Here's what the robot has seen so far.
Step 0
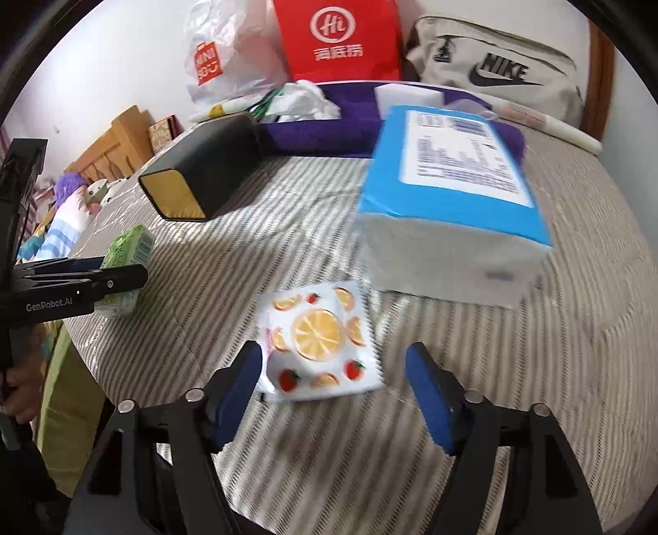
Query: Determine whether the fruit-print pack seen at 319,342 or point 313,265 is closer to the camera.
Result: fruit-print pack seen at 319,342
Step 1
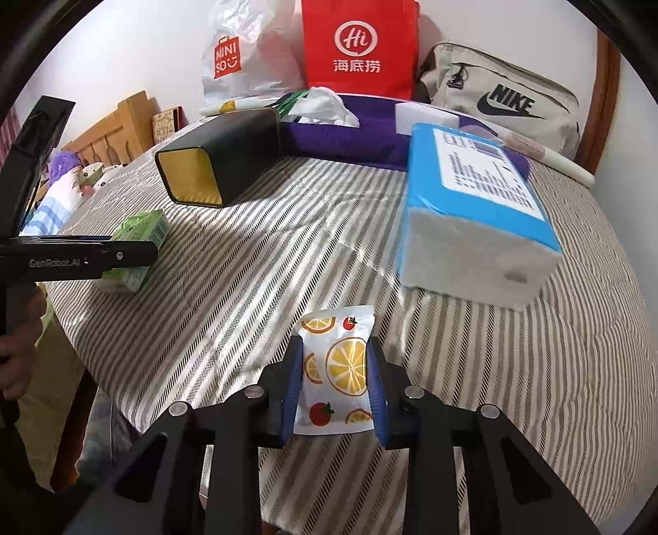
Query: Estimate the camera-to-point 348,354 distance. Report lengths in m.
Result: 0.117
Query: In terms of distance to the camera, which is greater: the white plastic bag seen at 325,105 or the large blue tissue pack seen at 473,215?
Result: white plastic bag
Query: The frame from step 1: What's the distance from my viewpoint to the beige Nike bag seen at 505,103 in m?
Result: 0.297
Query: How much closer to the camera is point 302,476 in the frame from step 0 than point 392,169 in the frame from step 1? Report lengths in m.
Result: 0.152
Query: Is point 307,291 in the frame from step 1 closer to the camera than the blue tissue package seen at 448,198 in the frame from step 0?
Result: No
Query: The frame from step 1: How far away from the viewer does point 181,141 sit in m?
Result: 0.178
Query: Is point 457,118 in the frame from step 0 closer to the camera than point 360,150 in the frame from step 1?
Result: Yes
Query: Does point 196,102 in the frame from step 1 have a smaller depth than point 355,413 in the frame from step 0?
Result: No
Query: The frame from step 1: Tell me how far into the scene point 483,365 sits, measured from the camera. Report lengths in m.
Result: 0.116
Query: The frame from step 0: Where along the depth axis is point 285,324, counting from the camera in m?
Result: 0.139
